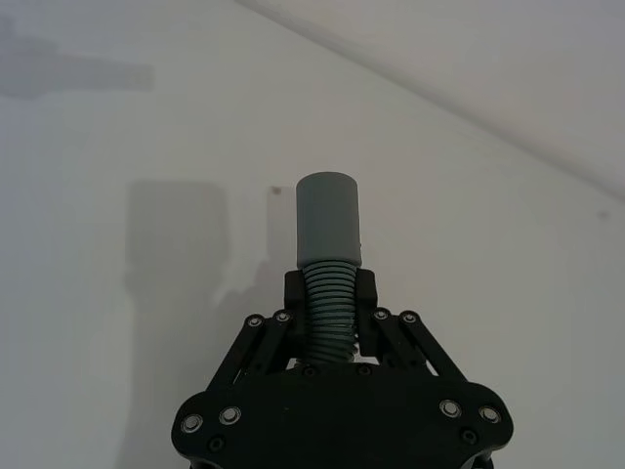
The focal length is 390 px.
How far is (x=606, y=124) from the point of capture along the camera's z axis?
30.8 cm

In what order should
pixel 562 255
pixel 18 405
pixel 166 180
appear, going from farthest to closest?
pixel 562 255 > pixel 166 180 > pixel 18 405

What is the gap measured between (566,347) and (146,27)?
371mm

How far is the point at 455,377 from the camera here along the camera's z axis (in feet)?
0.409

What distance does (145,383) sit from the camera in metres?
0.176

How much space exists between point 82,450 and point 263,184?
0.537 feet

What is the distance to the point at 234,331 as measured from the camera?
0.197m

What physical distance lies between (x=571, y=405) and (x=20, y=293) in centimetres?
30.9

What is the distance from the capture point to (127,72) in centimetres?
25.7

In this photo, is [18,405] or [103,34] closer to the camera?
[18,405]

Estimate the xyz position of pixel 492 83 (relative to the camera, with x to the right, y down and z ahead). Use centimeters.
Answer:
(14.9, -12.6, 31.9)

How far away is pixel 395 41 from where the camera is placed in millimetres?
324

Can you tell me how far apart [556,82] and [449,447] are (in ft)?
1.018

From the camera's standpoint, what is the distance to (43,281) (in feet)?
0.603

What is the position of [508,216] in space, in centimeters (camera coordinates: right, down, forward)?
(14.7, -1.4, 29.0)

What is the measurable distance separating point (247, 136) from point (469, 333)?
191 millimetres

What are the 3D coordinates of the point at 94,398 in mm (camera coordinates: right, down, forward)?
(-98, 73, 168)

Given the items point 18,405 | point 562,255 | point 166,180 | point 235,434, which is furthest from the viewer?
point 562,255

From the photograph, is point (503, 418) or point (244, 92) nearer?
point (503, 418)

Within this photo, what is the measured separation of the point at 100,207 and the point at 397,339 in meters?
0.171

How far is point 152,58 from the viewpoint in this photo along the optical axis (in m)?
0.271

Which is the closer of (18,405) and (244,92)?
(18,405)

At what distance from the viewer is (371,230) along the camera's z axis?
25.0 centimetres
